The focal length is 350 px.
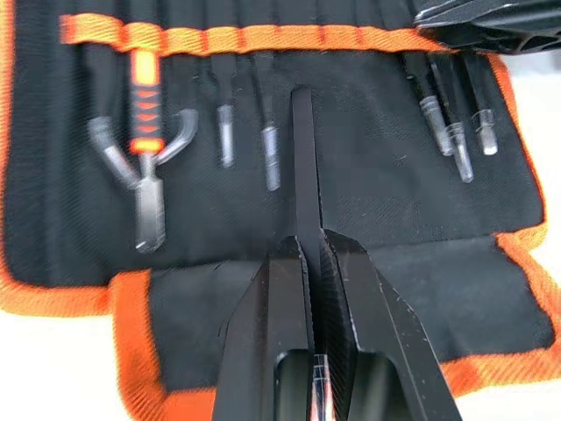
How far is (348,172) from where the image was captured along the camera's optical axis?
0.15 meters

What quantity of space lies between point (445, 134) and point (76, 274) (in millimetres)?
164

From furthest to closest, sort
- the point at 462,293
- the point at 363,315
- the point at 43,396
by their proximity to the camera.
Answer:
the point at 462,293 > the point at 43,396 > the point at 363,315

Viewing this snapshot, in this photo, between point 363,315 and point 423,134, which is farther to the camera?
point 423,134

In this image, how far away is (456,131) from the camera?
0.532 feet

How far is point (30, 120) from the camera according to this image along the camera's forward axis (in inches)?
4.88

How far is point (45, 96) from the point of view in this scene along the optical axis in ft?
0.41

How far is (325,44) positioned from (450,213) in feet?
0.31

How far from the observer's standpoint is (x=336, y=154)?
0.486 feet

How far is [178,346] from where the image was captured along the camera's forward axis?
0.12m

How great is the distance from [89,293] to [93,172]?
0.04m

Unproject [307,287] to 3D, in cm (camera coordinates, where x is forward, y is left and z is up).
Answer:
(6.9, -0.5, -1.5)

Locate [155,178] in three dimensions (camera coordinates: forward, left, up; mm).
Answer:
(131, 47, 12)

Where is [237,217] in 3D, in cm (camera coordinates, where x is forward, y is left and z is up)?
(13.4, 1.7, -0.3)

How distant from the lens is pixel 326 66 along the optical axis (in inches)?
6.21

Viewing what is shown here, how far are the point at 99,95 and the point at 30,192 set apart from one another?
0.141 feet

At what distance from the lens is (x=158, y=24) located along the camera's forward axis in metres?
0.15

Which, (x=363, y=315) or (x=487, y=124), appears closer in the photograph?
(x=363, y=315)

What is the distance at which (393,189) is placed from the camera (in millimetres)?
150

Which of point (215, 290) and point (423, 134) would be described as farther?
point (423, 134)

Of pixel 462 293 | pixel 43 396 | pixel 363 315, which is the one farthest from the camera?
pixel 462 293

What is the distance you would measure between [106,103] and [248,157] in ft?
0.19
